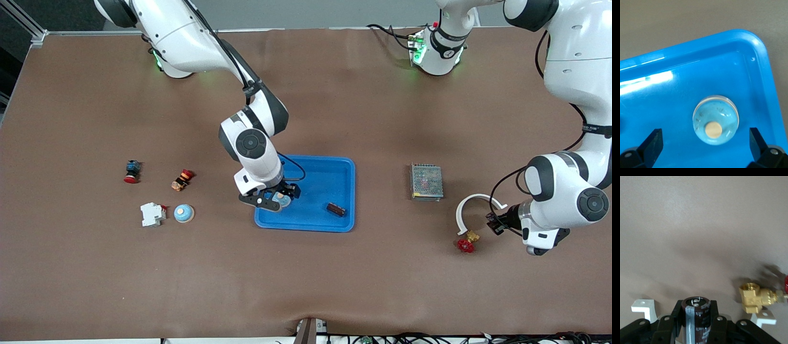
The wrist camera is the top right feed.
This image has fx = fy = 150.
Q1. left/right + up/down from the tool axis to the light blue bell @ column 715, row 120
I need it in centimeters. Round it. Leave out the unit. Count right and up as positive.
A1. (+1, +1)

